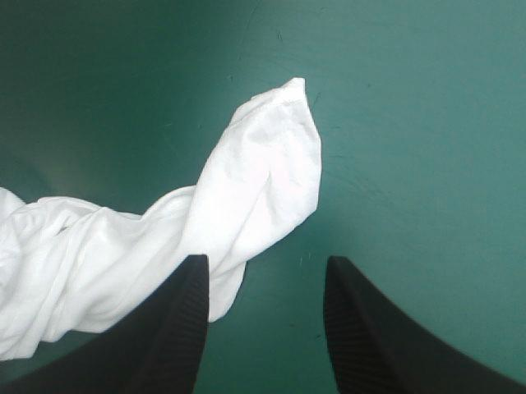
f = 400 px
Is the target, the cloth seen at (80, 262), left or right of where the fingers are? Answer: Left.
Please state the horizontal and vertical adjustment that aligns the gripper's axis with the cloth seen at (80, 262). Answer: Left: 5.2 in; down: 3.4 in.
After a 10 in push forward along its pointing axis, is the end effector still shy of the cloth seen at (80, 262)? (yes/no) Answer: No.
